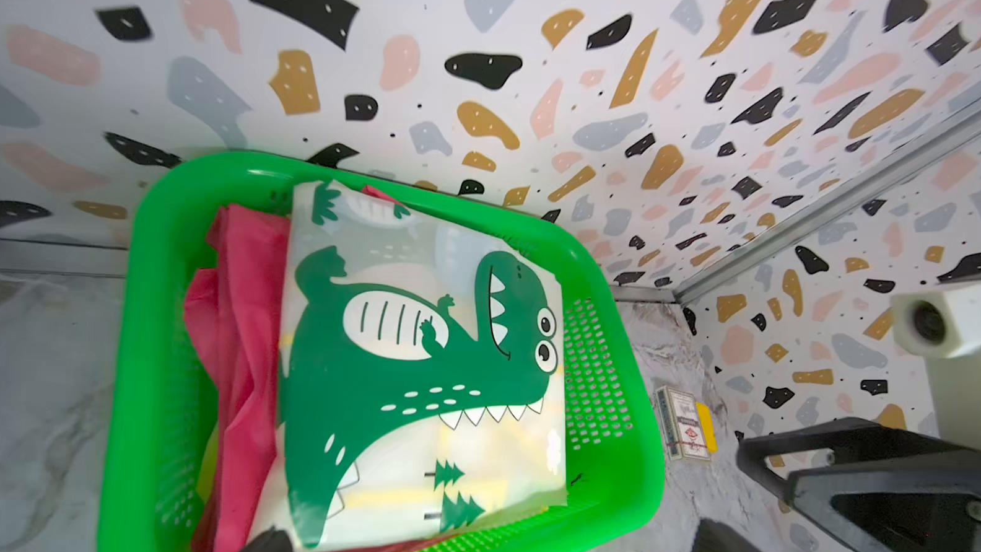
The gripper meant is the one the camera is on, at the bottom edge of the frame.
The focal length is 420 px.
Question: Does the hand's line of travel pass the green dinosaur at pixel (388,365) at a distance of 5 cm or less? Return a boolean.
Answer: False

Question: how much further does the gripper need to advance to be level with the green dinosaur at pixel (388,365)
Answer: 142 mm from the fingertips.

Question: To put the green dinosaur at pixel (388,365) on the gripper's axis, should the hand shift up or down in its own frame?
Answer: Shift down.

